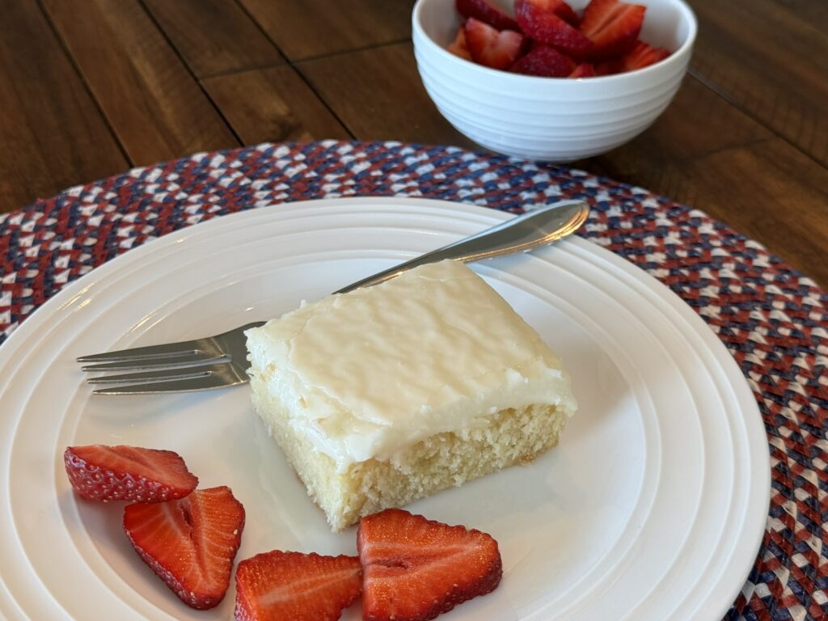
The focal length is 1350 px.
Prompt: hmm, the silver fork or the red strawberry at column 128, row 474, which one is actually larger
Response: The silver fork.

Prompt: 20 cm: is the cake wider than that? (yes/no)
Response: No.

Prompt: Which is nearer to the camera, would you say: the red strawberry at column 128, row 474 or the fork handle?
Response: The red strawberry.

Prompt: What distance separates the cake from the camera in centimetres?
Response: 37.6 cm.

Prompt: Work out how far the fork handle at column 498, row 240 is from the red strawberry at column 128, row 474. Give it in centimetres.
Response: 15.0 cm.

